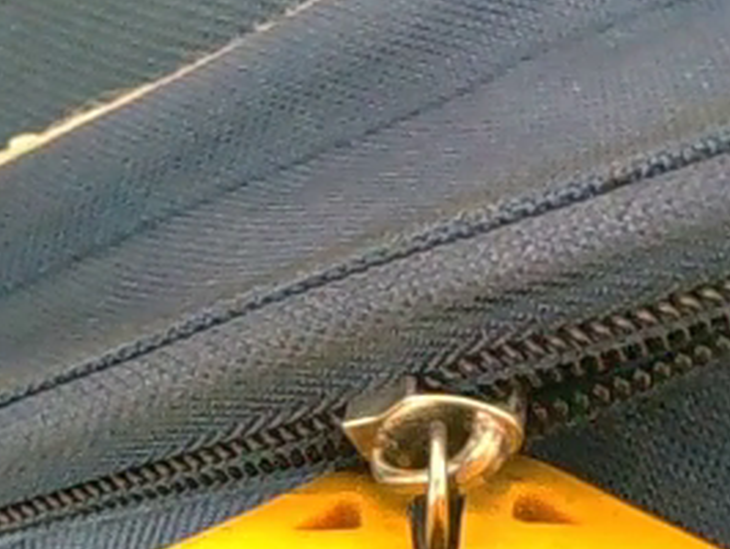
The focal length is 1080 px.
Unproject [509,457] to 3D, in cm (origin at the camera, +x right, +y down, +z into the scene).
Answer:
(1.2, 1.5, 9.1)

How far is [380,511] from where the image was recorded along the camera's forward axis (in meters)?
0.085

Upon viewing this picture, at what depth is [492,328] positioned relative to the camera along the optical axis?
0.291 feet

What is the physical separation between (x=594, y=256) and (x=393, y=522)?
0.083 ft

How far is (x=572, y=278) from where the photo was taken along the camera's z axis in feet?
0.283

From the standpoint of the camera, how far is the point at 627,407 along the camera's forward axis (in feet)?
0.344

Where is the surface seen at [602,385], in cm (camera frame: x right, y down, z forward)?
(2.1, 1.0, 9.6)

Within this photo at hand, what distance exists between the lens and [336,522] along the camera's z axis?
0.277 feet

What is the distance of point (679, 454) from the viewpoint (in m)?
0.105

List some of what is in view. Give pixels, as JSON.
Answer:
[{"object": "large navy-blue fabric student bag", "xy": [665, 23]}]

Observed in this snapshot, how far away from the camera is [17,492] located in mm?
106

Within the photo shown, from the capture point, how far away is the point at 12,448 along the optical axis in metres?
0.102

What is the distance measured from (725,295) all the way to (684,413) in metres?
0.020

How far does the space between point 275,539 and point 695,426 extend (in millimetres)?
45
